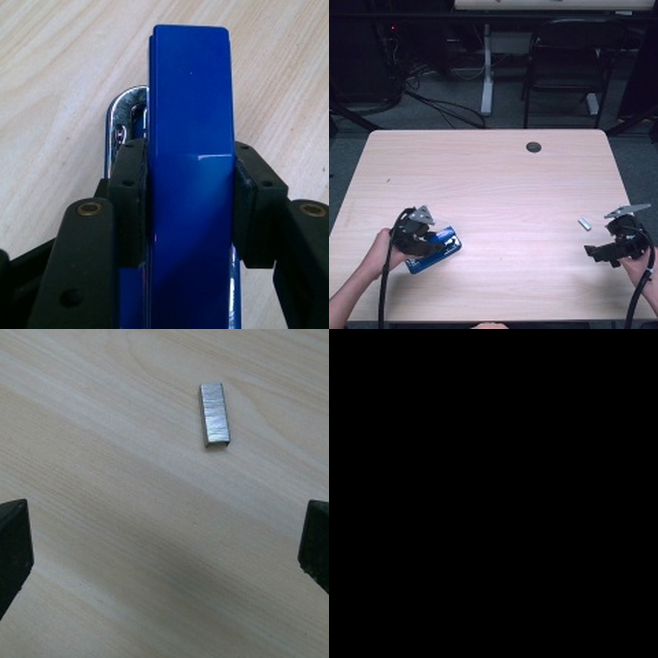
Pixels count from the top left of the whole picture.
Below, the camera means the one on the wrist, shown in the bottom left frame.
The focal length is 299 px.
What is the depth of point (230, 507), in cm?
15.7
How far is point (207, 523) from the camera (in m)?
0.156
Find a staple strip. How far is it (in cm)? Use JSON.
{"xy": [214, 414], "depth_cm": 16.3}
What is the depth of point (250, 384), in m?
0.175
